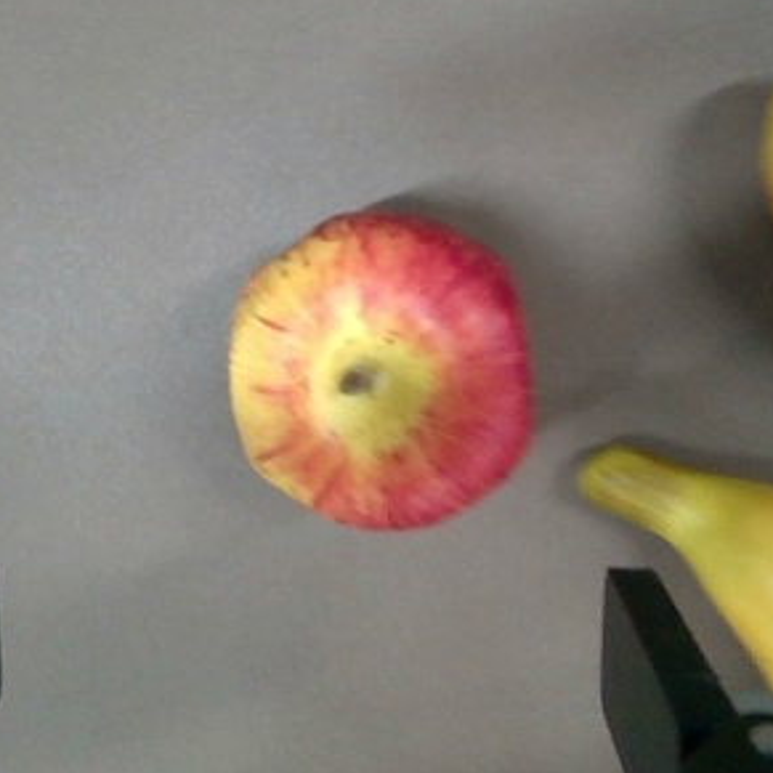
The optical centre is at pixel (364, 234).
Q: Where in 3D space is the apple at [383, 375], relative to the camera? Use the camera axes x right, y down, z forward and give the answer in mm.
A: 4, 29, 213
